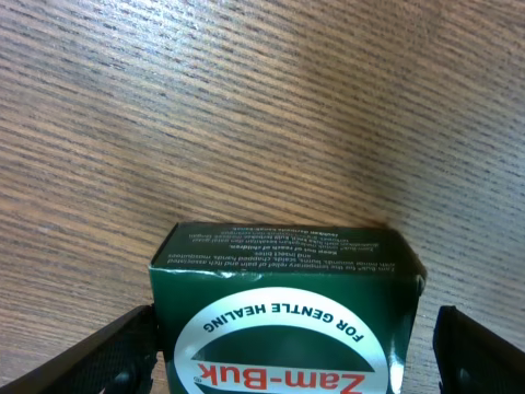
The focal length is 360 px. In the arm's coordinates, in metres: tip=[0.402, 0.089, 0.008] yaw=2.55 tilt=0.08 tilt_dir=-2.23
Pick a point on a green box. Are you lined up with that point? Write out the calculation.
Green box: pixel (288, 299)
Where the gripper would land: (295, 323)
Error right in the image ≈ -0.002 m
Error up in the image ≈ 0.016 m
Image right, in the arm's axes = (cos(yaw), sin(yaw)) = (cos(2.55), sin(2.55)) = (-0.830, 0.558)
Image up, in the arm's axes = (-sin(yaw), cos(yaw)) = (-0.558, -0.830)
Move = error right × image right + error up × image up = -0.002 × (-0.830, 0.558) + 0.016 × (-0.558, -0.830) = (-0.007, -0.014) m
Goal = tip + move = (0.402, 0.089) + (-0.007, -0.014) = (0.395, 0.075) m
Distance to move = √((-0.007)² + (-0.014)²) = 0.016 m
Lined up (within 0.02 m)? 0.016 < 0.02, so yes
